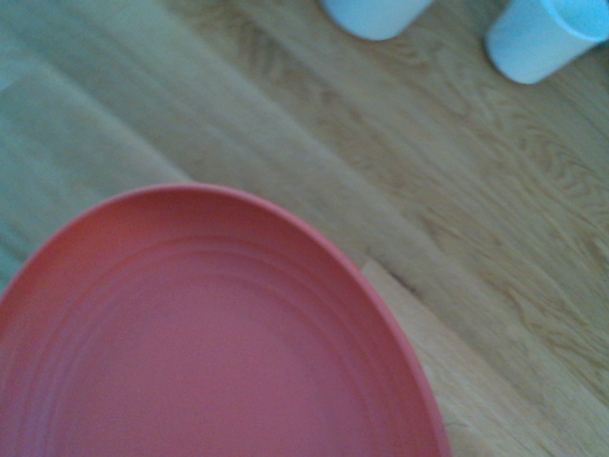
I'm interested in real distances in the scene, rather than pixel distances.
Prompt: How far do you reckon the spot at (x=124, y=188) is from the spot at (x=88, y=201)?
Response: 0.9 in.

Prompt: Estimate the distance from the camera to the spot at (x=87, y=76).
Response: 14.5 in.

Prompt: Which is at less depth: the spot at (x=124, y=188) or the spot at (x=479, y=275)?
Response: The spot at (x=124, y=188).

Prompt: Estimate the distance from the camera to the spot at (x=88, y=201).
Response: 13.6 in.

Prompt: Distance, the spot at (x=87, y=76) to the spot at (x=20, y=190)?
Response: 3.4 in.

